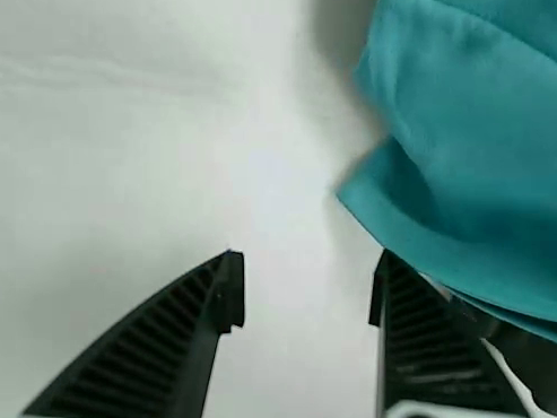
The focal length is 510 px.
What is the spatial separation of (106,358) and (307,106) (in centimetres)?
12.1

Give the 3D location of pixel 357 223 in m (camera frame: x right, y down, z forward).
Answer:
(0.030, 0.005, 0.196)

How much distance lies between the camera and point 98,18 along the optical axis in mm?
181

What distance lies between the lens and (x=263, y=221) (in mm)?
199

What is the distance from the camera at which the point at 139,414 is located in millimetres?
82

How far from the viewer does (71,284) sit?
21.3 cm

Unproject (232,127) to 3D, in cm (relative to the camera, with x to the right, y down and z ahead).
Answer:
(-1.7, -3.1, 18.9)

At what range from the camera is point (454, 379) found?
0.287 ft

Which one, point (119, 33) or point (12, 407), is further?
point (12, 407)

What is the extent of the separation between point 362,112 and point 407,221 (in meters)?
0.044

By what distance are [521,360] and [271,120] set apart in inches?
5.21

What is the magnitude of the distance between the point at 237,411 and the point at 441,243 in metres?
0.115

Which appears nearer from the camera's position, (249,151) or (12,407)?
(249,151)

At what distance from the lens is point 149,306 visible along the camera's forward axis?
4.17 inches

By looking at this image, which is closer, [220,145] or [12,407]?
[220,145]

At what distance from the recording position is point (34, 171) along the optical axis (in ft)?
0.655

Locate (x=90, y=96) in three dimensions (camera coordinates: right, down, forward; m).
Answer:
(-0.070, -0.042, 0.189)

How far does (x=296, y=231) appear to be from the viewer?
0.199 metres

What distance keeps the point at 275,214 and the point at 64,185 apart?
8.4 centimetres

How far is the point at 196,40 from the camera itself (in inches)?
7.11
